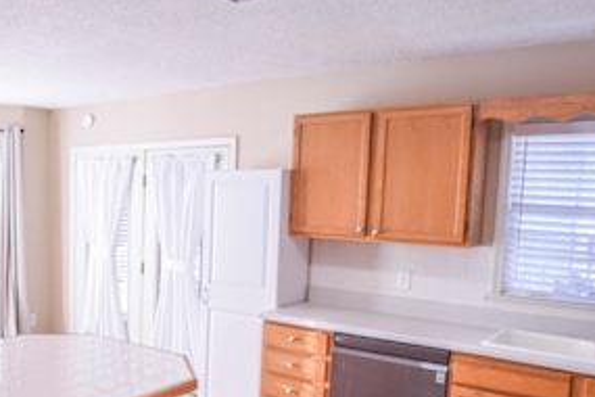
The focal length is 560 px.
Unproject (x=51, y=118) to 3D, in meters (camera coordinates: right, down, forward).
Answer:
(-2.44, -0.81, 5.28)

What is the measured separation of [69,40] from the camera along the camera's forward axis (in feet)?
9.50

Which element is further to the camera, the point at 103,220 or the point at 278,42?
the point at 103,220

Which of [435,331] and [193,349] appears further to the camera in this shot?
[193,349]

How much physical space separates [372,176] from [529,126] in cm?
82

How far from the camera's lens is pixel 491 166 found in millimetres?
3536

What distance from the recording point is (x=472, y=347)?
2.99m

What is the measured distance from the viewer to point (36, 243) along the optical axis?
5128 mm

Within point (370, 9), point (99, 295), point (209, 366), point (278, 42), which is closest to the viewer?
point (370, 9)

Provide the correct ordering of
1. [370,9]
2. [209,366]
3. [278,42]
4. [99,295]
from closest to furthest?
[370,9] → [278,42] → [209,366] → [99,295]

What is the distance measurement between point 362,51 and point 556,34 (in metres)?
0.89

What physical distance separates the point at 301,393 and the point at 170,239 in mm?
1749

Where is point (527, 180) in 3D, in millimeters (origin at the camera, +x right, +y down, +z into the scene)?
(1178, -70, 3489)

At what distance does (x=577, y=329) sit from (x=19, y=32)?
10.7ft

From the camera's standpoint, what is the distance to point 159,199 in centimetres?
455

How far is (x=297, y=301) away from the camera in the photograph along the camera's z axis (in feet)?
12.7

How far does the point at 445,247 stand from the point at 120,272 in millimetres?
2705

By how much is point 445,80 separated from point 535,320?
1.43 metres

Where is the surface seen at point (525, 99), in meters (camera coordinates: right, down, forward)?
(1.06, -0.47, 3.22)

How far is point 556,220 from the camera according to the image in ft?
11.3

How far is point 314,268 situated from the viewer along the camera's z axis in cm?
396

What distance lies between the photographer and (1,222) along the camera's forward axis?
15.6 feet

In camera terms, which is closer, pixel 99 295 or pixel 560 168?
pixel 560 168
